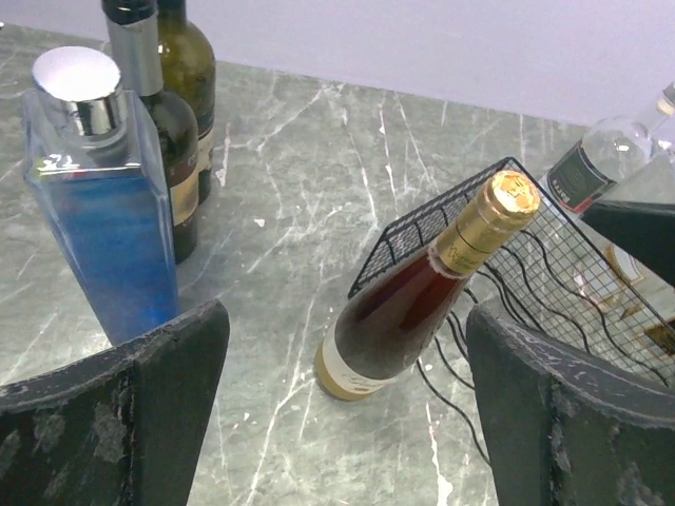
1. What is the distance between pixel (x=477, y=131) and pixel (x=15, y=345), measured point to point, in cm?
67
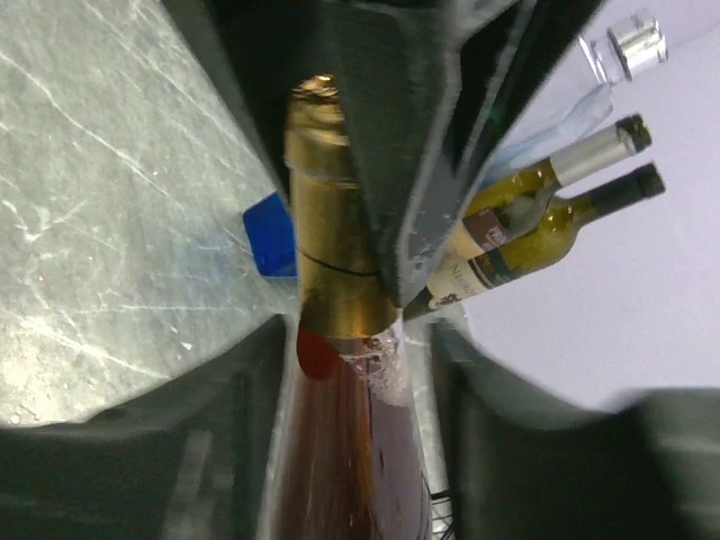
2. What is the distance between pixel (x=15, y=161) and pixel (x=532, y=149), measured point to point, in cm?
30
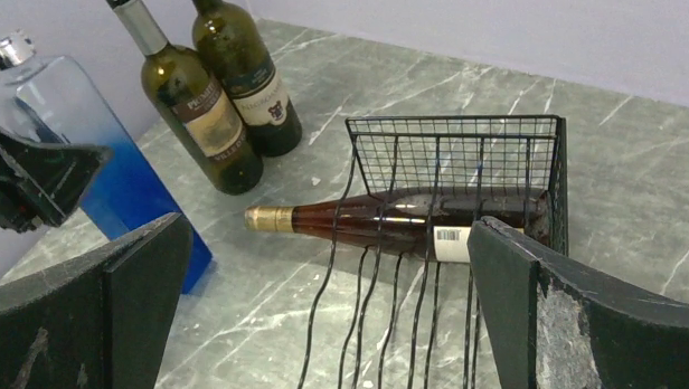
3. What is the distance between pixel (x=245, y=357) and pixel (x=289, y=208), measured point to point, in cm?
16
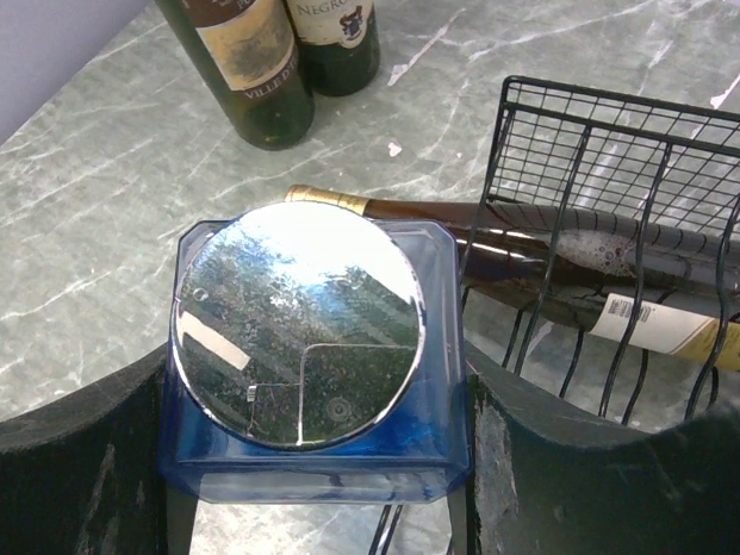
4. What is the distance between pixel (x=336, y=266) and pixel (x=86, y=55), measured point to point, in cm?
56
